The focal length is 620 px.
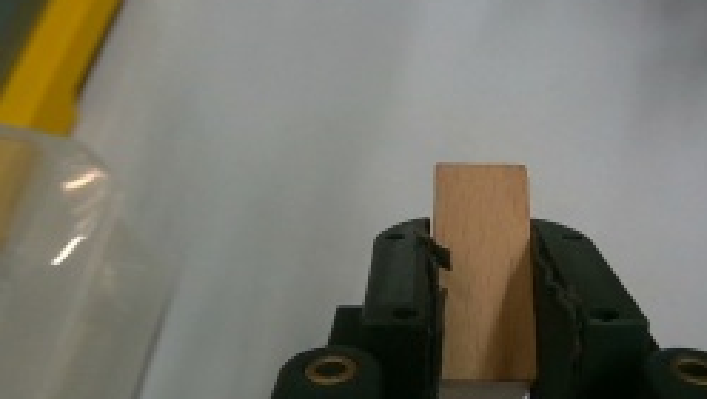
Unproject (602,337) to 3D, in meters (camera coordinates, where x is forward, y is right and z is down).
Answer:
(0.068, 0.029, 0.016)

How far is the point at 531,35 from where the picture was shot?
0.876 feet

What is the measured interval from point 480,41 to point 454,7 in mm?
21

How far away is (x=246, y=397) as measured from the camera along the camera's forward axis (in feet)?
0.70

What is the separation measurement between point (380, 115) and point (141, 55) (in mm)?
109

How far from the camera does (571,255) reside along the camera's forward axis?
0.09 meters

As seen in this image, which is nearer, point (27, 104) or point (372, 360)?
point (372, 360)

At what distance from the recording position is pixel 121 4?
29.8 centimetres

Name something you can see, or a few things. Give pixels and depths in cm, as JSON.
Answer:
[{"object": "wooden block", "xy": [480, 277], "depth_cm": 9.0}]

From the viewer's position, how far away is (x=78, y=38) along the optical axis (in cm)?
26.5

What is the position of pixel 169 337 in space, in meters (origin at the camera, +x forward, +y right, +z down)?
(0.228, -0.066, 0.050)

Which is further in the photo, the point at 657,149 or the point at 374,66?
the point at 374,66

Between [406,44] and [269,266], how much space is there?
0.370ft

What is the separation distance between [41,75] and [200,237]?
3.43 inches

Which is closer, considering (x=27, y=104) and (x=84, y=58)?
(x=27, y=104)

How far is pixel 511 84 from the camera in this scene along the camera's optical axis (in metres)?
0.26

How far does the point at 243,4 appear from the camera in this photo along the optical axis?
0.29m

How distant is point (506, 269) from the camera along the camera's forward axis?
90mm
